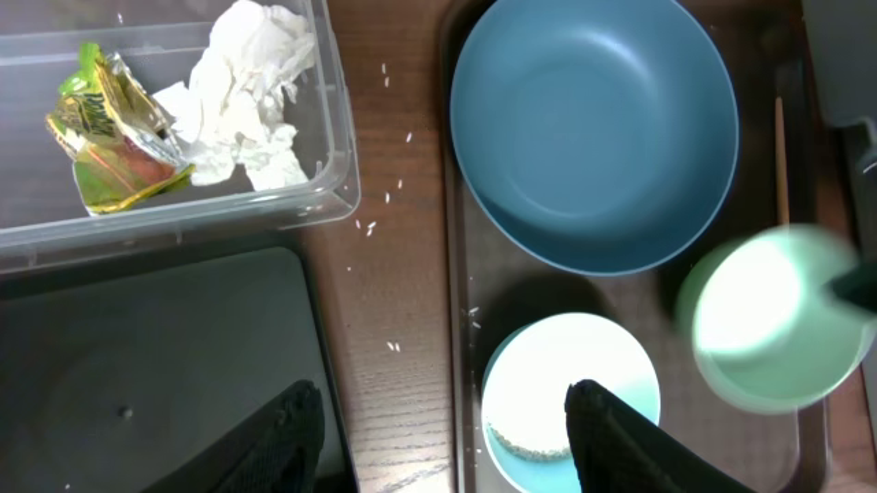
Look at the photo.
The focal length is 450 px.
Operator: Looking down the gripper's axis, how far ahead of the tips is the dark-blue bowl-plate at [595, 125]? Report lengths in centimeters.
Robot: 26.9 cm
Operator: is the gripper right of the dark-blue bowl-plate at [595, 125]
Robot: No
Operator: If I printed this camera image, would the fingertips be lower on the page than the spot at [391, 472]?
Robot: No
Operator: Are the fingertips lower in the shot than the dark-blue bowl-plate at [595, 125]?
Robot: Yes
